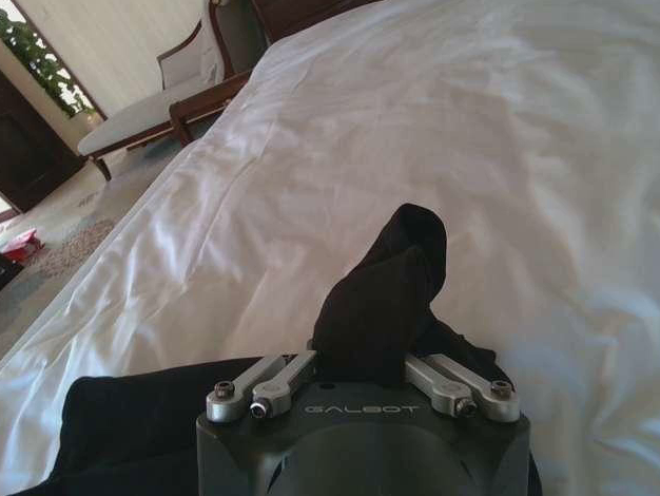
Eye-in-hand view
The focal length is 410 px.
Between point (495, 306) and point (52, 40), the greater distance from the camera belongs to point (52, 40).
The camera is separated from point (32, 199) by 403 centimetres.
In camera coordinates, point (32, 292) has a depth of 238 centimetres.
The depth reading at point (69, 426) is 33 centimetres.
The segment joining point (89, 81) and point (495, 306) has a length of 447 centimetres.
